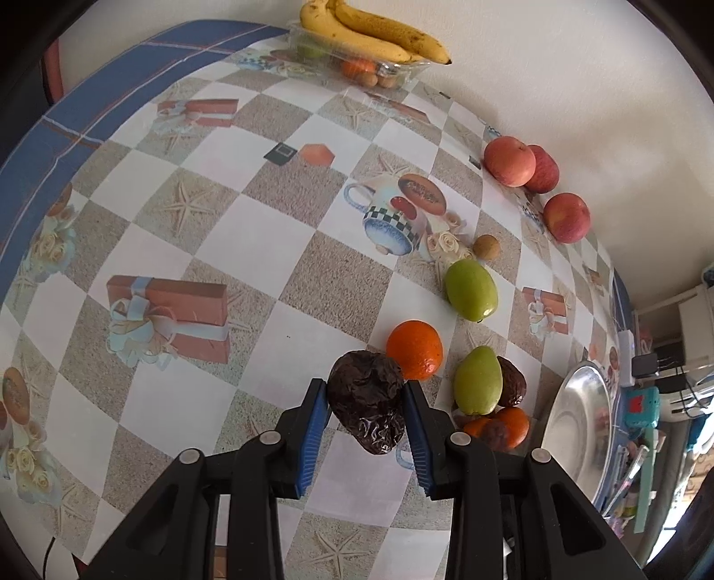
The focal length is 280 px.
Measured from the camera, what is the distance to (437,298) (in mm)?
212

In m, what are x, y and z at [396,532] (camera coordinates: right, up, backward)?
(0.025, -0.159, -0.152)

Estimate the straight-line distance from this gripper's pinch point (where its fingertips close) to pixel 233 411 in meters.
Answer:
0.078

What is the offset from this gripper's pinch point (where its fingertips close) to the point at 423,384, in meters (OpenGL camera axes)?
(0.044, -0.015, -0.058)

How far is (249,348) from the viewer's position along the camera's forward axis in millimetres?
153

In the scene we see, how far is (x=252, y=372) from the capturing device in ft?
0.492

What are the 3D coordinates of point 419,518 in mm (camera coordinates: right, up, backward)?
(43, -153, -161)

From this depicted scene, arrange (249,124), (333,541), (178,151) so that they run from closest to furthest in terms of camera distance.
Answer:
(333,541), (178,151), (249,124)

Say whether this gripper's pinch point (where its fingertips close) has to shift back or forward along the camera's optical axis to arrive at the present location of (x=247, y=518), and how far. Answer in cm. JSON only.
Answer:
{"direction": "back", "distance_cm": 8.6}

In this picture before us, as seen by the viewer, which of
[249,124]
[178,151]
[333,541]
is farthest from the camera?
[249,124]

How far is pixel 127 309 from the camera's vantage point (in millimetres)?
127

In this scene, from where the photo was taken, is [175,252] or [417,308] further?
[417,308]

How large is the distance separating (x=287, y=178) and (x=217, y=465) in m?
0.195

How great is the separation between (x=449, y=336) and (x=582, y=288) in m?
0.284

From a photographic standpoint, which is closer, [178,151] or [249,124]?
[178,151]

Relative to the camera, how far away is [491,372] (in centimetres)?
17.5

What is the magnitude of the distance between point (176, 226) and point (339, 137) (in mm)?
162

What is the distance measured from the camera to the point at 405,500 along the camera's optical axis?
0.161 m

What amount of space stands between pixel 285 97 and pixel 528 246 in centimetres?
31.5

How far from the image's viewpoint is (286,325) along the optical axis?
0.165 meters

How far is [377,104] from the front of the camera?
0.251 metres

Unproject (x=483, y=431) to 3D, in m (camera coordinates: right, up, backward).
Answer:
(0.087, -0.084, -0.169)

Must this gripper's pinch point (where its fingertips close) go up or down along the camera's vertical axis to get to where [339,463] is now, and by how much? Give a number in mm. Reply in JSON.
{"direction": "down", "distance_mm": 59}

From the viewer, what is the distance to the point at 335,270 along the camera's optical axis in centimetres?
18.6

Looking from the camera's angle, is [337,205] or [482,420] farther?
[337,205]

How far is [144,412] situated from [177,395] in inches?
1.06

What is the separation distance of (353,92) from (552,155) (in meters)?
0.361
